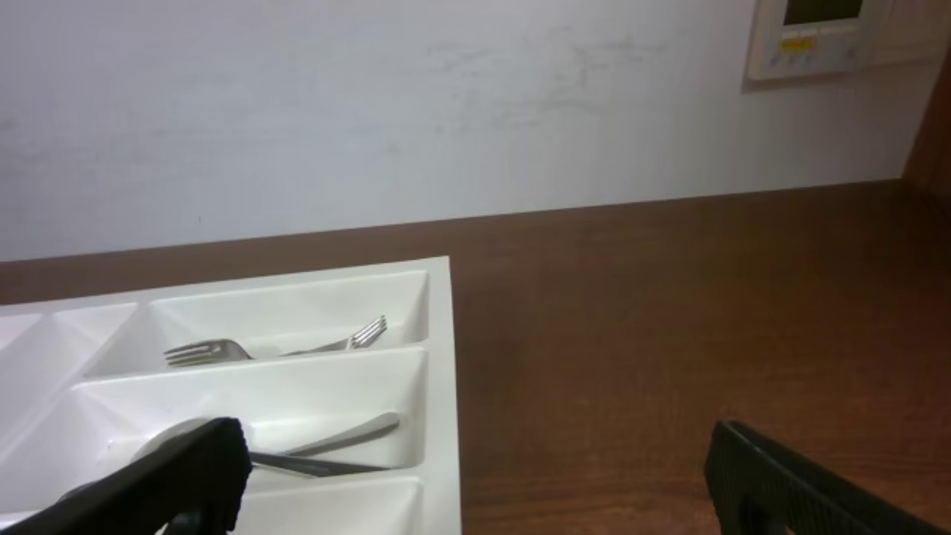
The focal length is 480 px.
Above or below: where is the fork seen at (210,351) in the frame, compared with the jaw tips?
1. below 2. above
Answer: 2
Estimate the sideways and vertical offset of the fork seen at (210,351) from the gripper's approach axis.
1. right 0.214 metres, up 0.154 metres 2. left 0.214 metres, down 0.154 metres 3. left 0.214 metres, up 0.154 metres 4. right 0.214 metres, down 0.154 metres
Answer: 2
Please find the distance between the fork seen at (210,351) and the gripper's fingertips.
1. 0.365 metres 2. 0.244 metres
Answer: 1
